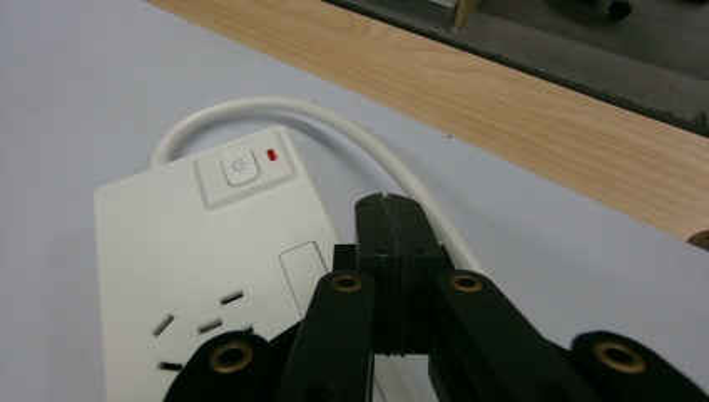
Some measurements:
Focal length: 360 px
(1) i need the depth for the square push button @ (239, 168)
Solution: approximately 0.148 m
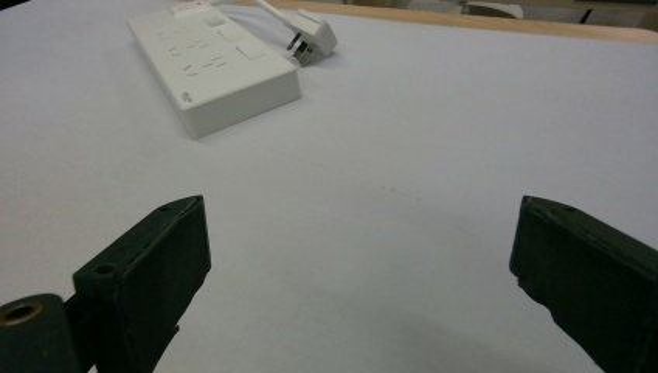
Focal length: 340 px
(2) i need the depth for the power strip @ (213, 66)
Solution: approximately 0.252 m
